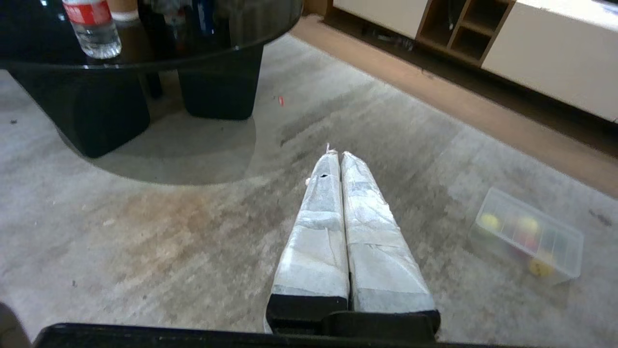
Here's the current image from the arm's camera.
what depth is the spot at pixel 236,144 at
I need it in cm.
The spot at pixel 236,144 has a depth from the camera of 108 cm.
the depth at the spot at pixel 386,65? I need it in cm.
From the viewpoint of this photo, the spot at pixel 386,65 is 165 cm away.
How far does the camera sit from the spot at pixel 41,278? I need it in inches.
The camera is separated from the spot at pixel 41,278 by 28 in.
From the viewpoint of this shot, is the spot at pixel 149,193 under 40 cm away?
No
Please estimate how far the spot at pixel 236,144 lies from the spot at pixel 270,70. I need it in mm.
The distance separating the spot at pixel 236,144 and the spot at pixel 270,70 is roughly 555 mm.
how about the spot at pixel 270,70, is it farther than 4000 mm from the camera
No
